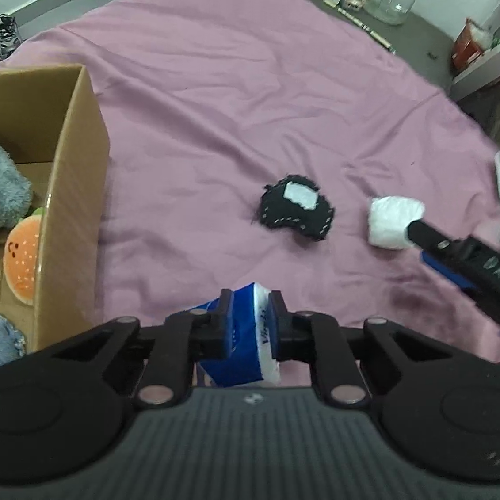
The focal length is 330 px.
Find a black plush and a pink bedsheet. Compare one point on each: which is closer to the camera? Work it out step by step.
Black plush: at (297, 208), depth ≈ 23.0 cm
Pink bedsheet: at (234, 101), depth ≈ 29.0 cm
Compare the depths: 23.0 < 29.0
Closer: black plush
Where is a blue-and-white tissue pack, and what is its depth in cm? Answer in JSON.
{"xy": [245, 331], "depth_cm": 12.4}
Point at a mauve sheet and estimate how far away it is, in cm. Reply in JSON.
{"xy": [256, 93], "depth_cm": 30.1}
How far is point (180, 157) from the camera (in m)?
0.25
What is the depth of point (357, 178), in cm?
28.3
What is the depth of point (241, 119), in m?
0.28
